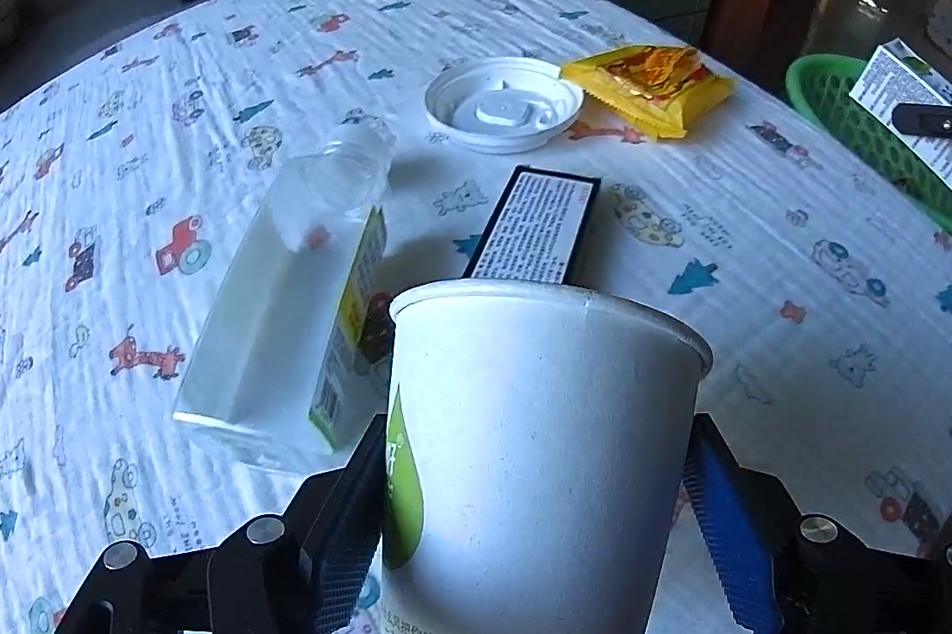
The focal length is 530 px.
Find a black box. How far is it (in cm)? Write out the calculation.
Location: (539, 223)
Endpoints: (492, 214), (577, 243)
Apparent size = sqrt((577 - 492)**2 + (243 - 214)**2) = 90 px
True size ~ 4.1 cm
Depth = focal length * true size / apparent size = 530 * 4.1 / 90 = 24.1 cm
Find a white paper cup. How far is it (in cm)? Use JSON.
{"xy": [531, 499], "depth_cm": 8.1}
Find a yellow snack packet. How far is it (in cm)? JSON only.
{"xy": [647, 90], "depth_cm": 29.5}
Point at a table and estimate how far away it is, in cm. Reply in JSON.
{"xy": [108, 180], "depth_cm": 27.4}
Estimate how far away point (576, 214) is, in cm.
24.2
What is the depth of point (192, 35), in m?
0.41
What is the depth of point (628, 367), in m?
0.09
